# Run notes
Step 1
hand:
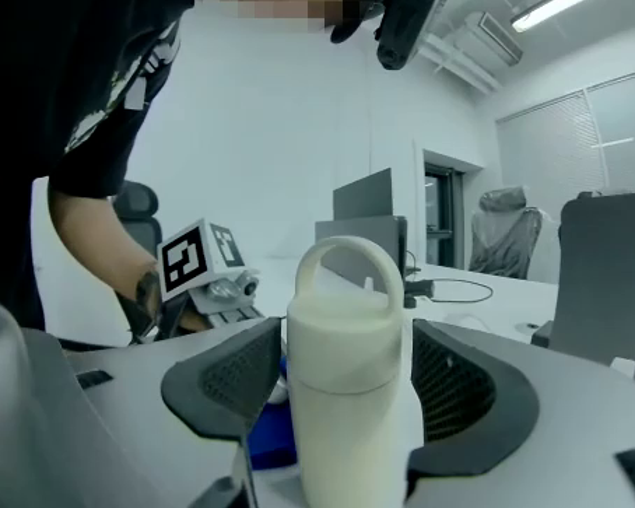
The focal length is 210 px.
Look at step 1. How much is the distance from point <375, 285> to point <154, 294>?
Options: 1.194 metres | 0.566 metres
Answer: 0.566 metres
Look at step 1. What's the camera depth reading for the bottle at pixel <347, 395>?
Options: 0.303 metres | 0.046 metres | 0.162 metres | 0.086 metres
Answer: 0.086 metres
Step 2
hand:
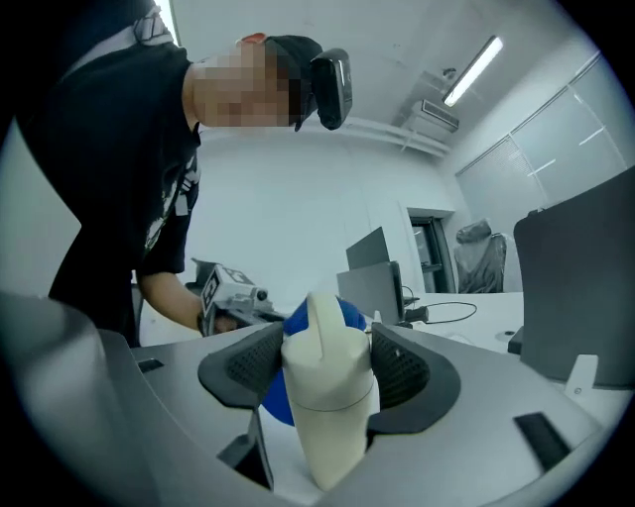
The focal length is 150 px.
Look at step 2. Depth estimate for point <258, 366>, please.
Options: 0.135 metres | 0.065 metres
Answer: 0.065 metres
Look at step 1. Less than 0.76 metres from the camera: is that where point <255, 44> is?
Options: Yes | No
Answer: No
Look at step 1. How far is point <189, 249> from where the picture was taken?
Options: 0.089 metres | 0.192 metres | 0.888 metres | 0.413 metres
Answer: 0.192 metres
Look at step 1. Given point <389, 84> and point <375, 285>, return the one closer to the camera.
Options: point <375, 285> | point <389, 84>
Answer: point <375, 285>
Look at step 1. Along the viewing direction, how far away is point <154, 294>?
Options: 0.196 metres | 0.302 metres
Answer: 0.196 metres
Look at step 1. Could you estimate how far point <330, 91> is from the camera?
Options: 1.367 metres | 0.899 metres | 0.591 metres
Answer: 1.367 metres
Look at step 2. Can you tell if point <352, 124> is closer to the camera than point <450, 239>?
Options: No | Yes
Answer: Yes
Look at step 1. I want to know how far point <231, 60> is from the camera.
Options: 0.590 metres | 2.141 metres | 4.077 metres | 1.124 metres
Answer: 1.124 metres
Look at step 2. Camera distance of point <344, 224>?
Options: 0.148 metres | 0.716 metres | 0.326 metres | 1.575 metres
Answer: 1.575 metres
